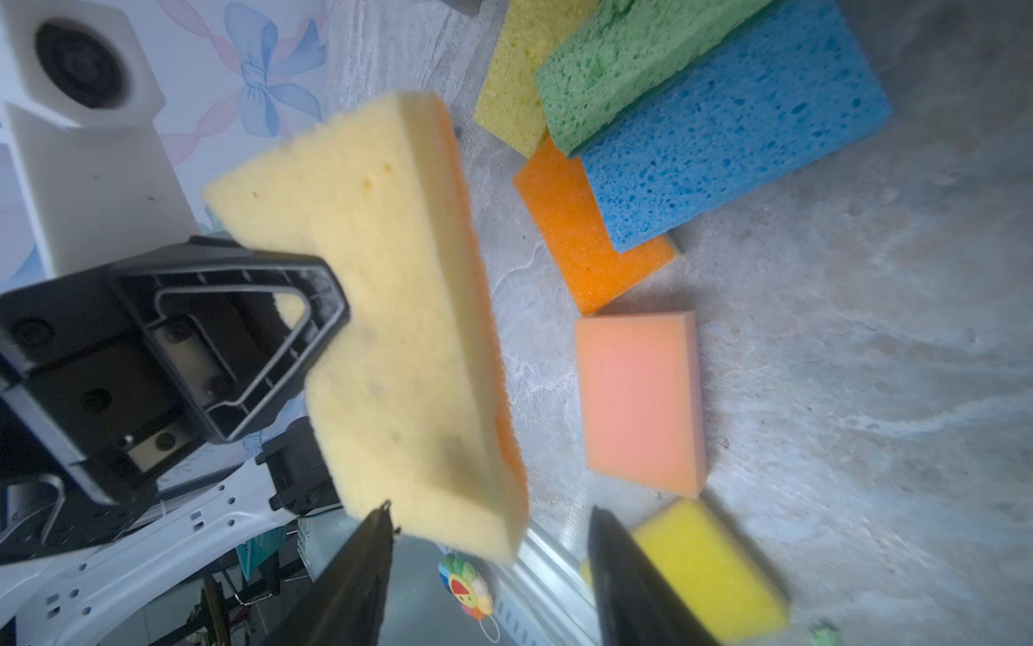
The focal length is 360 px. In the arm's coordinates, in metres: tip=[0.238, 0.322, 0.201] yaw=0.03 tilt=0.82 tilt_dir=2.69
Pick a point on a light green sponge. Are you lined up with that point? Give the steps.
Light green sponge: pixel (640, 39)
Going straight down, the gripper lands at: (523, 502)
Error right in the image: about -0.022 m (measured in the arm's xy plane; from this camera angle, the point appears right of the landing spot)
Error up in the image: about 0.176 m
Image right, in the arm's axes = (cos(yaw), sin(yaw)) = (cos(0.03), sin(0.03)) = (1.000, 0.030)
Image up, in the arm's axes = (-sin(yaw), cos(yaw)) = (-0.030, 1.000)
Move = error right * image right + error up * image up = -0.022 * (1.000, 0.030) + 0.176 * (-0.030, 1.000) = (-0.027, 0.175) m
Goal = tip + move = (0.238, 0.322) + (-0.027, 0.175) = (0.211, 0.497) m
Length of the move = sqrt((-0.027)^2 + 0.175^2) = 0.177 m
Lined up (within 0.02 m)? 0.177 >= 0.02, so no
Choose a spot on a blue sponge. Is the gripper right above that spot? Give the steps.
Blue sponge: pixel (783, 95)
Going straight down, the gripper lands at: (523, 502)
Error right in the image: about 0.038 m
Error up in the image: about 0.139 m
Image right, in the arm's axes = (cos(yaw), sin(yaw)) = (cos(0.03), sin(0.03)) = (1.000, 0.030)
Image up, in the arm's axes = (-sin(yaw), cos(yaw)) = (-0.030, 1.000)
Move = error right * image right + error up * image up = 0.038 * (1.000, 0.030) + 0.139 * (-0.030, 1.000) = (0.034, 0.140) m
Goal = tip + move = (0.238, 0.322) + (0.034, 0.140) = (0.272, 0.462) m
Length of the move = sqrt(0.034^2 + 0.140^2) = 0.144 m
Lined up (within 0.02 m)? 0.144 >= 0.02, so no
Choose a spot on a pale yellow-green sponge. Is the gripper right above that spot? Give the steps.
Pale yellow-green sponge: pixel (712, 573)
Going straight down, the gripper lands at: (523, 502)
Error right in the image: about 0.022 m
Error up in the image: about -0.105 m
Image right, in the arm's axes = (cos(yaw), sin(yaw)) = (cos(0.03), sin(0.03)) = (1.000, 0.030)
Image up, in the arm's axes = (-sin(yaw), cos(yaw)) = (-0.030, 1.000)
Move = error right * image right + error up * image up = 0.022 * (1.000, 0.030) + (-0.105) * (-0.030, 1.000) = (0.025, -0.104) m
Goal = tip + move = (0.238, 0.322) + (0.025, -0.104) = (0.263, 0.218) m
Length of the move = sqrt(0.025^2 + (-0.104)^2) = 0.107 m
Lined up (within 0.02 m)? 0.107 >= 0.02, so no
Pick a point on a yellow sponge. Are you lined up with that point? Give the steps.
Yellow sponge: pixel (356, 196)
Going straight down, the gripper lands at: (523, 502)
Error right in the image: about -0.022 m
Error up in the image: about 0.079 m
Image right, in the arm's axes = (cos(yaw), sin(yaw)) = (cos(0.03), sin(0.03)) = (1.000, 0.030)
Image up, in the arm's axes = (-sin(yaw), cos(yaw)) = (-0.030, 1.000)
Move = error right * image right + error up * image up = -0.022 * (1.000, 0.030) + 0.079 * (-0.030, 1.000) = (-0.024, 0.078) m
Goal = tip + move = (0.238, 0.322) + (-0.024, 0.078) = (0.214, 0.400) m
Length of the move = sqrt((-0.024)^2 + 0.078^2) = 0.082 m
Lined up (within 0.02 m)? 0.082 >= 0.02, so no
